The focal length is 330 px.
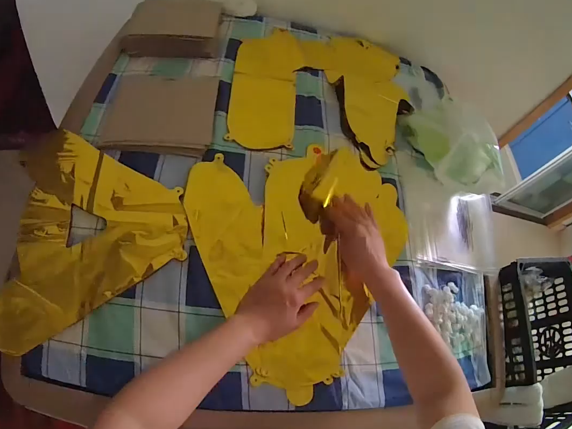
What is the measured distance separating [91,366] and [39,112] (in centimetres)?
97.6

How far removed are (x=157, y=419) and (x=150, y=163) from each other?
387mm

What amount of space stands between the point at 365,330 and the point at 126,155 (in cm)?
48.6

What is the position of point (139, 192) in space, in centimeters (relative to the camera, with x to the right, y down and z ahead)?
(-22.8, -3.8, 48.1)

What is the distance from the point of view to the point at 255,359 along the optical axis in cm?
42.9

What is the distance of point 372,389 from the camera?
0.44 m

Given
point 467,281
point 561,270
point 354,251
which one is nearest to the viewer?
point 354,251

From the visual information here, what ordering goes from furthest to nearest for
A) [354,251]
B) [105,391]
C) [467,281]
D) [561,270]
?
1. [561,270]
2. [467,281]
3. [354,251]
4. [105,391]

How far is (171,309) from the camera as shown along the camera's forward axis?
1.388 ft

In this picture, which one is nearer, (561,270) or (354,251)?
(354,251)

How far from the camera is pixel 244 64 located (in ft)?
2.19

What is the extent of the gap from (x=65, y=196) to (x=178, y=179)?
19.4 centimetres

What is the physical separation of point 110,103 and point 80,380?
475 mm

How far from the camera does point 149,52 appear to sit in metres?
0.60

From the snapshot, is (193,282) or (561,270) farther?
(561,270)

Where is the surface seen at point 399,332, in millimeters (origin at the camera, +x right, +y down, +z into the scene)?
(153, 158, 408)

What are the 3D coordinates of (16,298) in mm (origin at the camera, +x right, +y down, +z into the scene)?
(-391, 108, 348)

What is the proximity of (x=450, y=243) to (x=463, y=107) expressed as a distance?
0.948 feet

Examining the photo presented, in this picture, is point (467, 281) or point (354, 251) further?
point (467, 281)

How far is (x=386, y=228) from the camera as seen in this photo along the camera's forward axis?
1.872ft

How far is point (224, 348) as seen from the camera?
37.1 cm

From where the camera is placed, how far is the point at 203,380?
341 mm

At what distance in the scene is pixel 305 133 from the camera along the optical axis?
0.62m
